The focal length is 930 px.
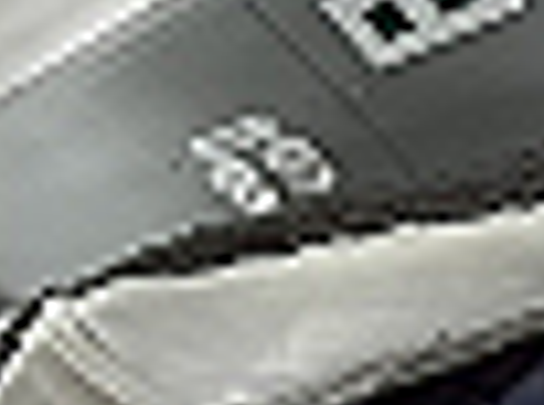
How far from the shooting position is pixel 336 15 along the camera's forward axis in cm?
33.9

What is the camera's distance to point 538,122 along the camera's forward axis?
1.098 feet

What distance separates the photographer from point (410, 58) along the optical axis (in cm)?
33.8

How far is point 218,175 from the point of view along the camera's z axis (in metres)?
0.456

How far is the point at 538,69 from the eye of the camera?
1.033 ft

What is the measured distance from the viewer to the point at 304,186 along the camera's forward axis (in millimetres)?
431

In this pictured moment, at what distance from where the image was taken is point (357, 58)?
35.1cm

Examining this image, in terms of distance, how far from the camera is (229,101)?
0.408 metres
